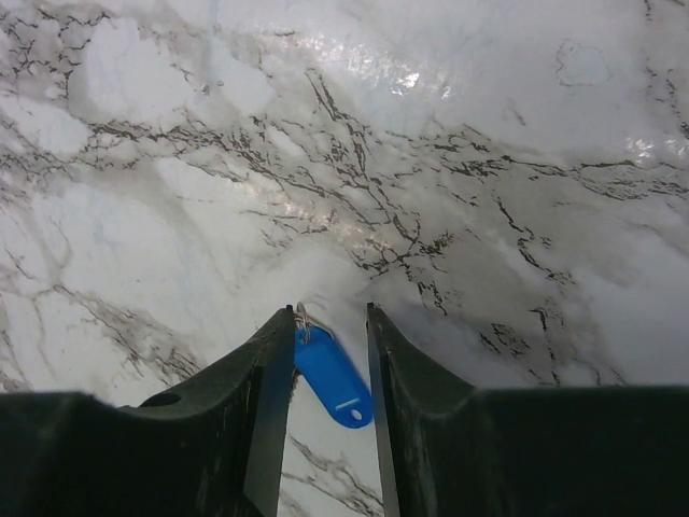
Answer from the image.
Which of pixel (45, 71) or the blue key at (336, 379) is the shorter distance from the camera?
A. pixel (45, 71) B. the blue key at (336, 379)
B.

Which one is closer up, pixel (324, 57) or pixel (226, 329)?
A. pixel (324, 57) B. pixel (226, 329)
A.

camera to pixel (419, 302) distance pls
A. 29 centimeters B. 100 centimeters C. 15 centimeters D. 53 centimeters
C.

